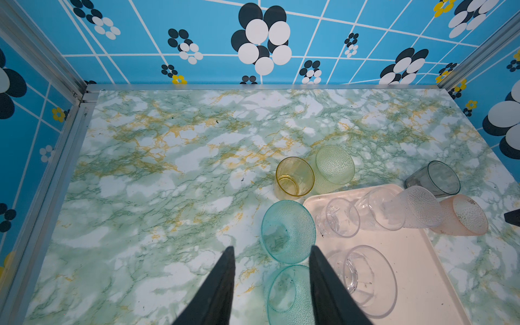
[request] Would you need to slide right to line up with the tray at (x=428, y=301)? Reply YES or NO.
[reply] YES
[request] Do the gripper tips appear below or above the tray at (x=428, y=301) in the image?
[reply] The gripper tips appear above the tray at (x=428, y=301) in the image.
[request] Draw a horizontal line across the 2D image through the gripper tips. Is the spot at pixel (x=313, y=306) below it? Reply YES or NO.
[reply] YES.
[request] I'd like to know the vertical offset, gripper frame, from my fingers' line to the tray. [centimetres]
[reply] That's 30.6 cm down, gripper frame.
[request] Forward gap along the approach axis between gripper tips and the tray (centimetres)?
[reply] It's 12.2 cm.
